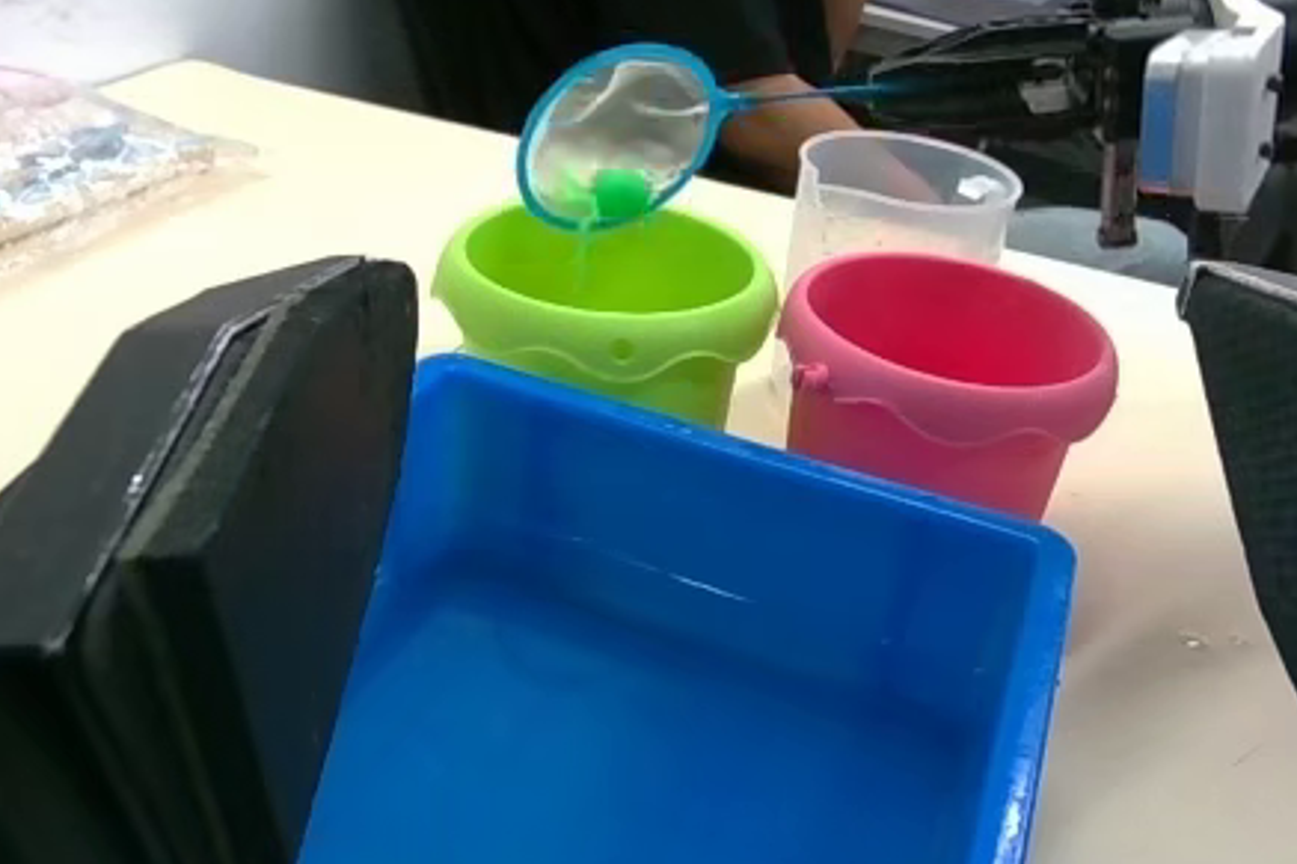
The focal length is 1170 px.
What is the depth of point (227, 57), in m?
0.866
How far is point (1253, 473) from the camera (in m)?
0.088
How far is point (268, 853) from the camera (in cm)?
7.0
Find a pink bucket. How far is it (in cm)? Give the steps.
Location: (992, 396)
Opposite edges: (781, 328), (1101, 419)
Size in pixels = sqrt((1101 - 781)**2 + (419 - 328)**2) = 333 px
Physical size ~ 10.3 cm
Distance = focal length * physical size / size in pixels = 1170 * 10.3 / 333 = 36.2 cm
